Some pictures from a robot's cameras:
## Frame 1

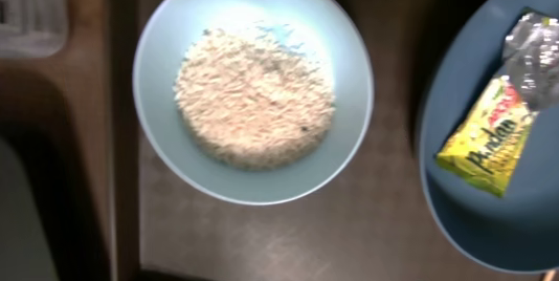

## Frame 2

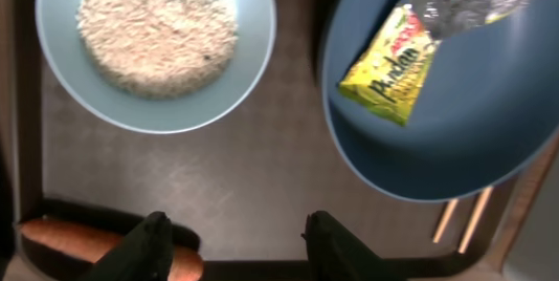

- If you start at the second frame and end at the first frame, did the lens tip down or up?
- up
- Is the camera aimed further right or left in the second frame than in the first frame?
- right
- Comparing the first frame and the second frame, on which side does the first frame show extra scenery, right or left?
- left
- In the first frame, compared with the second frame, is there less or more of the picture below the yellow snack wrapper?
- less
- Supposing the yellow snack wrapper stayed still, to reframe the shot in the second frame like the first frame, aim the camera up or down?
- up
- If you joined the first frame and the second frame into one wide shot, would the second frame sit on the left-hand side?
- no
